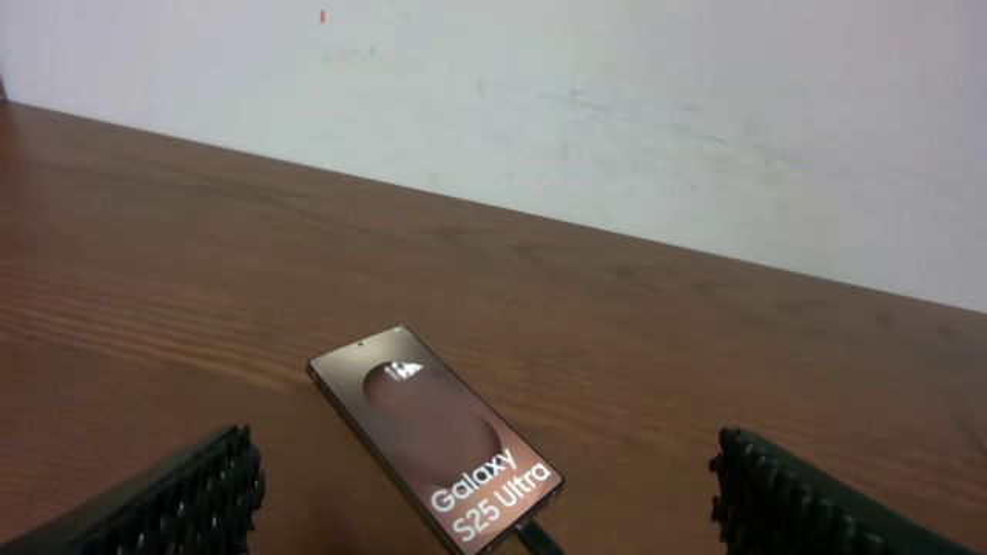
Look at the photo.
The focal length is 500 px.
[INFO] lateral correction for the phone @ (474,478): left: 1.3 cm
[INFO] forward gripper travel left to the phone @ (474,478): 12.8 cm
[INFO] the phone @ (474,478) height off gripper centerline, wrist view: down: 14.8 cm
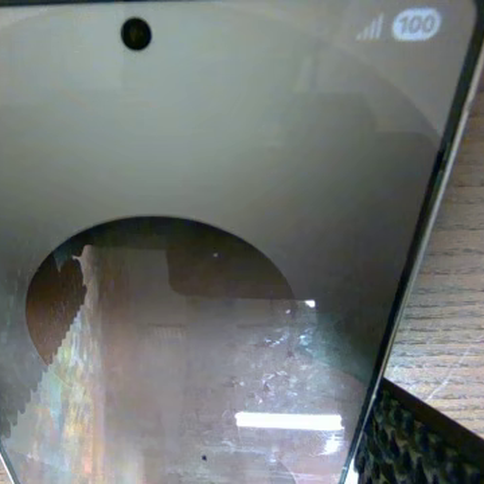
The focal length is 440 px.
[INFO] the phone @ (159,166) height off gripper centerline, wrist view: up: 5.5 cm
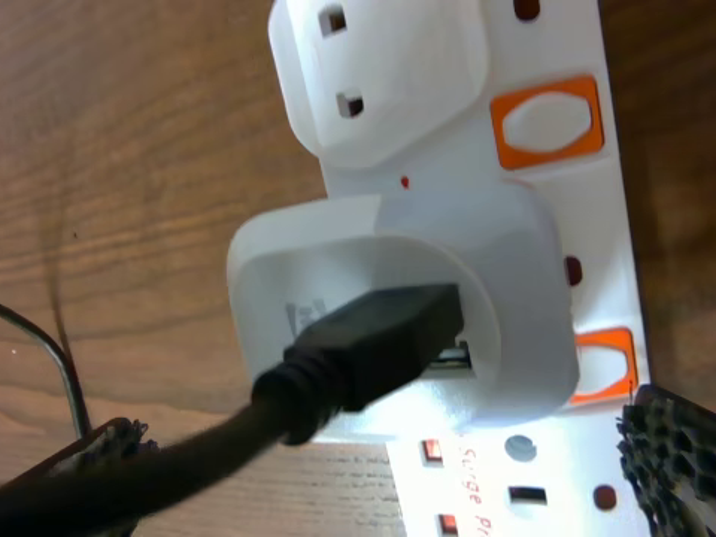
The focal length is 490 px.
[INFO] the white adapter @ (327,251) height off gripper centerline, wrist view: up: 3.7 cm
